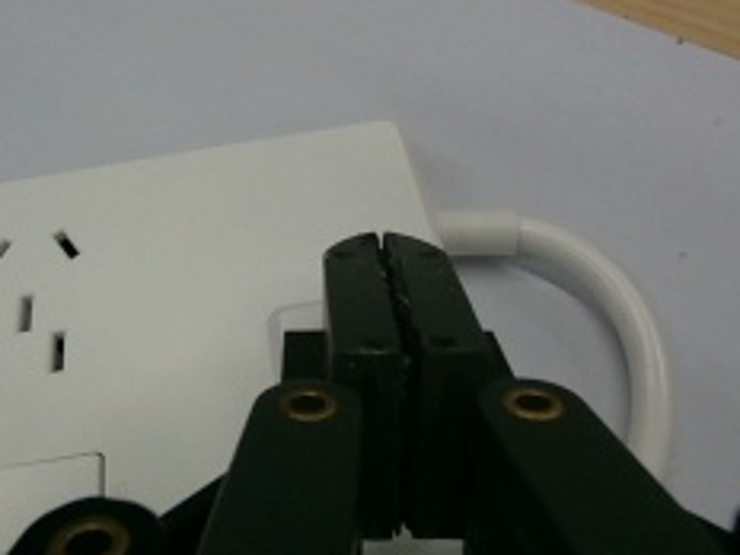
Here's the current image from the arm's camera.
closest to lens, pixel <511, 110> or pixel <457, 218>: pixel <457, 218>
estimated depth of pixel <448, 527> (cm): 8.0
pixel <94, 49> distance from viewpoint (cm): 20.0
range to pixel <422, 23> (cm): 20.4
pixel <687, 154> depth estimate (cm): 17.4
